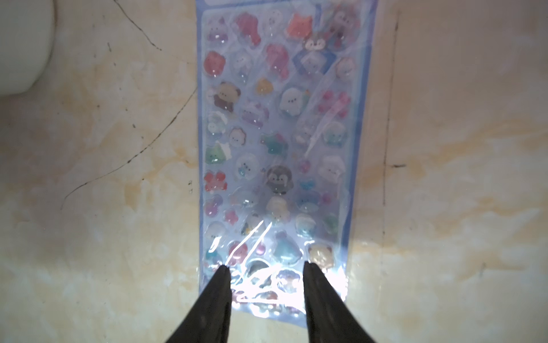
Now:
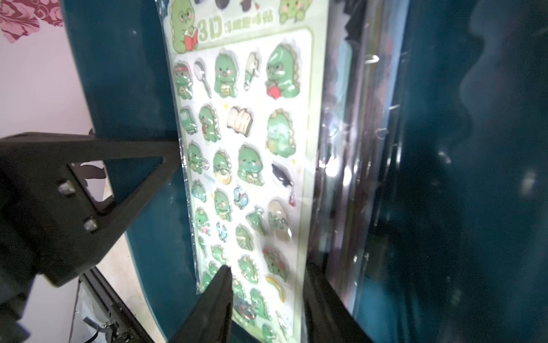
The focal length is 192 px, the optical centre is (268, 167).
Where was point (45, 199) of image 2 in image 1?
moved
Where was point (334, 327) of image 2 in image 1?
on the gripper
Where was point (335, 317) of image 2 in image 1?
on the gripper
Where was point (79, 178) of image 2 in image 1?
out of view
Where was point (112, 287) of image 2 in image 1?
out of view
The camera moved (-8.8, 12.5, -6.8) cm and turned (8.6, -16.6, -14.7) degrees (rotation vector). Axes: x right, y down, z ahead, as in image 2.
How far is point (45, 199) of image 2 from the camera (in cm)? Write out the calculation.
Same point in image 1: it moved, so can't triangulate
Depth by eye: about 8.5 cm
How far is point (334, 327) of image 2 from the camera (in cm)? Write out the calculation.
Same point in image 1: it moves with the camera, so can't triangulate
Depth by eye: about 6.0 cm
